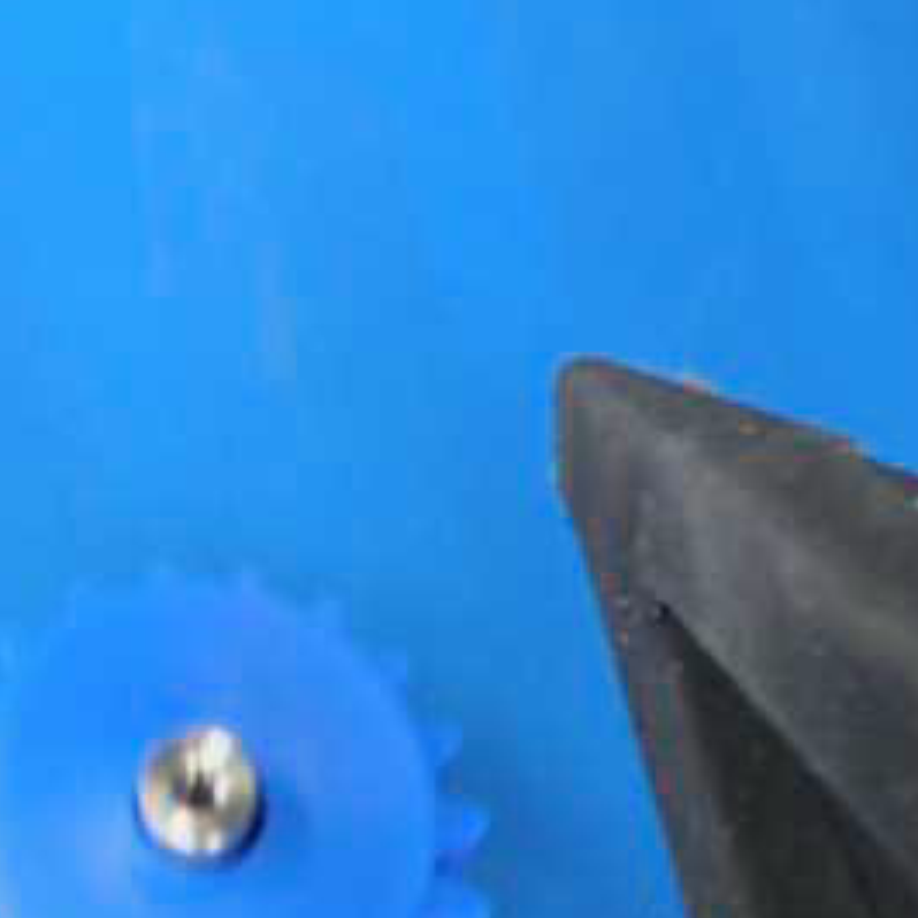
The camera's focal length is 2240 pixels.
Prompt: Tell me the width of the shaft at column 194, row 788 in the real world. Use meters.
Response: 0.012 meters

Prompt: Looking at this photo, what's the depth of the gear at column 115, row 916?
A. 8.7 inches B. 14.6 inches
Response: A

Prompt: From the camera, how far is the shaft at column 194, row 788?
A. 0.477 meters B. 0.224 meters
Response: B

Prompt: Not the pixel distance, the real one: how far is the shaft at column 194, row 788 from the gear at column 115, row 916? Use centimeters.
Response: 1.5 centimeters

